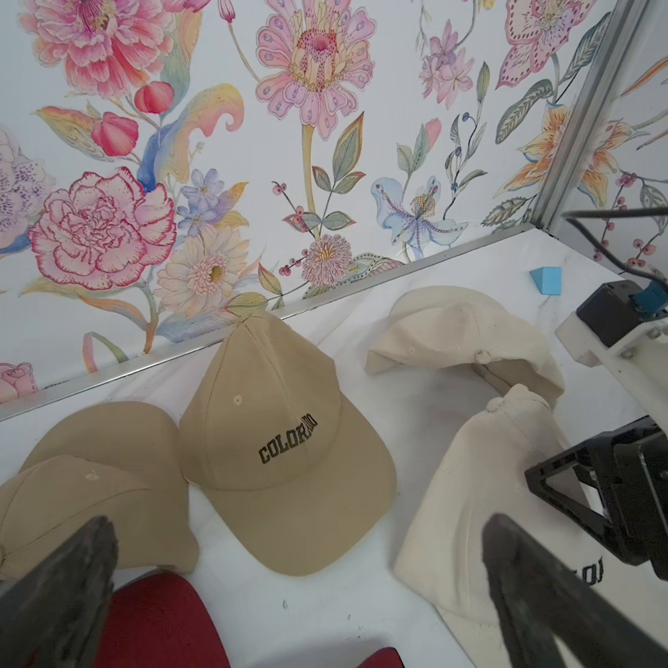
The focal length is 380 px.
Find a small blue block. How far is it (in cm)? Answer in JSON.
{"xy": [549, 274], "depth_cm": 56.5}
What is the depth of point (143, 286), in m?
0.473
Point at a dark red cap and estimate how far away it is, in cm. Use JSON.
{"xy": [159, 632], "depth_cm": 27.0}
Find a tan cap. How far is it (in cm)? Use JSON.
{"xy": [285, 457], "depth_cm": 34.8}
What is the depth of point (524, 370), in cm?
40.5
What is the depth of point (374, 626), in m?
0.295
